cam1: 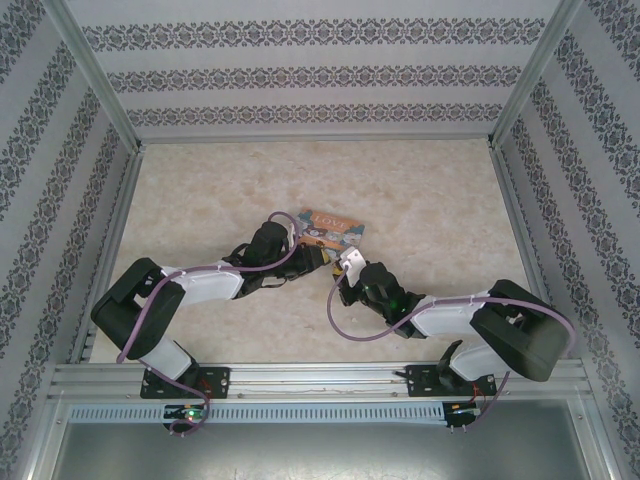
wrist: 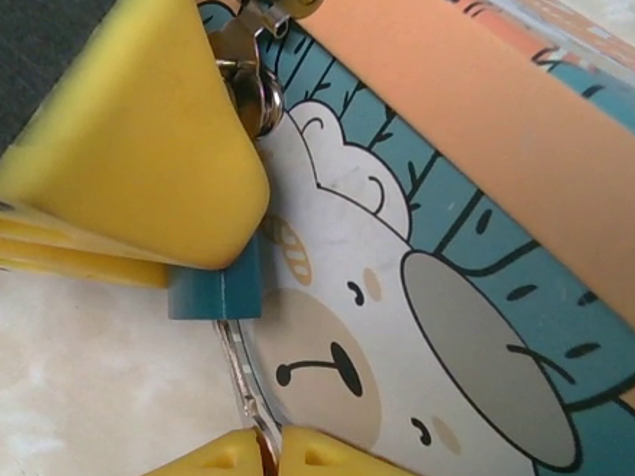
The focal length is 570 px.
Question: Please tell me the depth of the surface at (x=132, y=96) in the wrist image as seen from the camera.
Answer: About 0.061 metres from the camera.

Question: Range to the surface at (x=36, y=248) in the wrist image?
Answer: Somewhere near 0.086 metres.

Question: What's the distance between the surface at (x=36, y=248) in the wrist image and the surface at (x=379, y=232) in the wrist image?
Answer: I get 0.053 metres.

